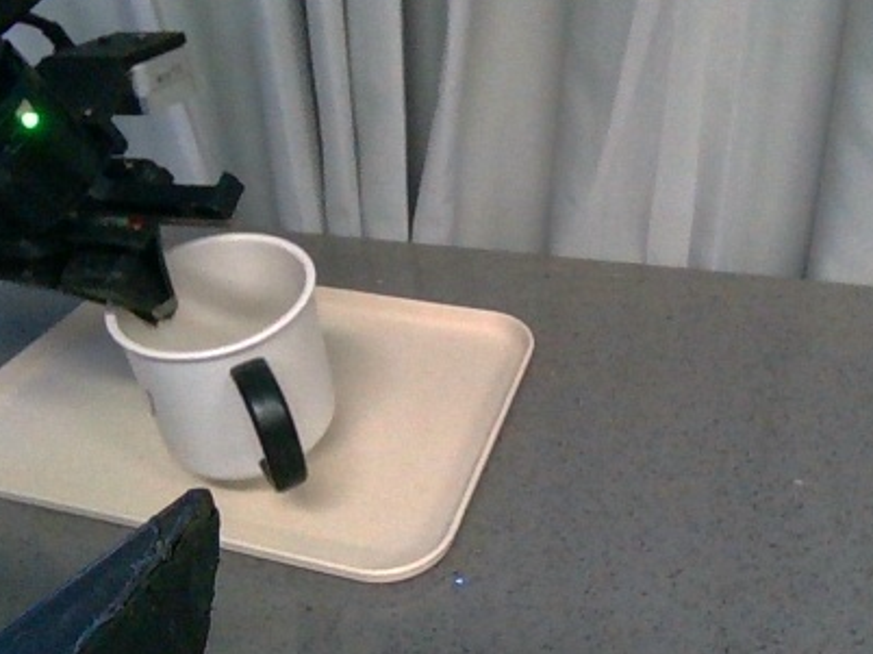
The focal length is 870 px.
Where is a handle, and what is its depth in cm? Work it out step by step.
Pixel: (272, 424)
Opposite edges: (249, 360), (292, 488)
Size in the image = √((292 − 249)² + (488 − 360)²) = 135 px
Physical size ≈ 6.3 cm
Distance from the camera = focal length × physical size / size in the image = 870 × 6.3 / 135 = 40.6 cm
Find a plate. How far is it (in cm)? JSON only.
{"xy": [398, 446], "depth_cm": 48.4}
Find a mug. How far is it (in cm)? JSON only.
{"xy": [226, 359], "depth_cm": 38.4}
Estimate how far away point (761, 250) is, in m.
0.662
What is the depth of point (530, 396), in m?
0.526
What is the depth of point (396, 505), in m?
0.445
